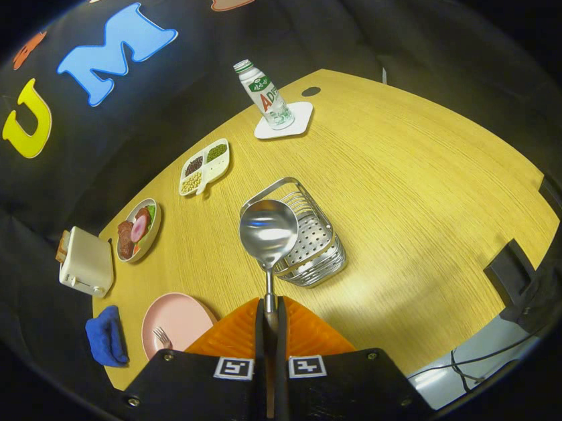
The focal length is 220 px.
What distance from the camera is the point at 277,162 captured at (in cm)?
42.3

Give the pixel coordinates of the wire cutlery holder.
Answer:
[319,248]

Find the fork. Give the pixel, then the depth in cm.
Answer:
(163, 336), 27.2 cm

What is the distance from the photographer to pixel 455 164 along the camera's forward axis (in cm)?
25.4

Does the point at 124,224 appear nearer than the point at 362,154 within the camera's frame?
No

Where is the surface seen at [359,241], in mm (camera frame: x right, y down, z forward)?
(99, 44, 262)

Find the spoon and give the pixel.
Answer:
(268, 232)

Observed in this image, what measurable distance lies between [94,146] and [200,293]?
63.9 centimetres

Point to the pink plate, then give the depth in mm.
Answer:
[181,316], 284 mm

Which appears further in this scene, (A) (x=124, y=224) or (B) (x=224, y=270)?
(A) (x=124, y=224)

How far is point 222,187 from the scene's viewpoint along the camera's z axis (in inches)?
17.88

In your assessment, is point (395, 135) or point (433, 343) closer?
point (433, 343)

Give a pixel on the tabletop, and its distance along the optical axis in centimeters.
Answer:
[408, 185], 27.4 centimeters

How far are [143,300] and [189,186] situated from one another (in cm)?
32.2

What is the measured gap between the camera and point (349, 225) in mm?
280

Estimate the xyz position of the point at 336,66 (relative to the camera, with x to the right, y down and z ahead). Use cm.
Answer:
(22.2, -64.2, 65.6)

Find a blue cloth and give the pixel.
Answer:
(106, 336)

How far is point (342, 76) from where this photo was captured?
0.565 meters

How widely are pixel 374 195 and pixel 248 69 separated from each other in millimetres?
361

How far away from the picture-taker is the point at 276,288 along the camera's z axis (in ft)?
0.874

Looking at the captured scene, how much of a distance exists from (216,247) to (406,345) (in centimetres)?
32.5

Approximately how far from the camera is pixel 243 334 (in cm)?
9.8

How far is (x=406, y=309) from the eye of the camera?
0.187 metres
